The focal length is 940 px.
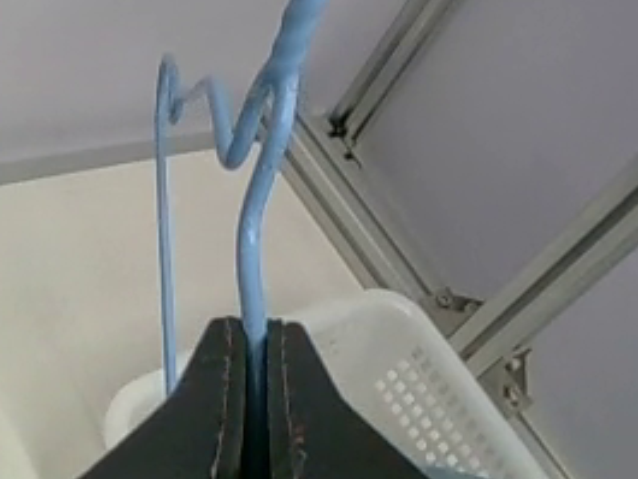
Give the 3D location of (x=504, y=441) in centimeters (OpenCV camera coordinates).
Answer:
(12.8, 14.0, 65.9)

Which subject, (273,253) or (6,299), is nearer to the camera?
(6,299)

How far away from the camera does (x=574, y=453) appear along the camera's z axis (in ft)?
2.719

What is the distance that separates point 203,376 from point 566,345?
0.734 meters

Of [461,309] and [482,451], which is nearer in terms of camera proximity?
[482,451]

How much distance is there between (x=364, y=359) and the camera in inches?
27.75

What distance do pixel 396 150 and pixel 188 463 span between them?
88.3 cm

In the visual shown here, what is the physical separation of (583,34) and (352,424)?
0.726m

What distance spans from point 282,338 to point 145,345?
1.896 feet

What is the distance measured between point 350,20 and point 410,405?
35.9cm

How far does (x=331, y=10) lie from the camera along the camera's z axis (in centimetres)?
82.8

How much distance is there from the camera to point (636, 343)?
2.498 feet

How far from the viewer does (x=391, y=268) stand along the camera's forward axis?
815mm

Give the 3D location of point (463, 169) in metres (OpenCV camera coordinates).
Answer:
(0.135, -0.066, 0.894)

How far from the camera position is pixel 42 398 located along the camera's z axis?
24.82 inches

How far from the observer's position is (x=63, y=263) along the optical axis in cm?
70.8

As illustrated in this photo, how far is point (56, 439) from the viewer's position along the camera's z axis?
618 millimetres

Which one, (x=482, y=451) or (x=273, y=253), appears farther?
(x=273, y=253)

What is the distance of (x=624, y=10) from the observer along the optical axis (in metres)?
0.738

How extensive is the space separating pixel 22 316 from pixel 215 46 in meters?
0.274

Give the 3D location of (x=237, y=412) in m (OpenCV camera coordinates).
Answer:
(-0.009, 0.019, 0.105)
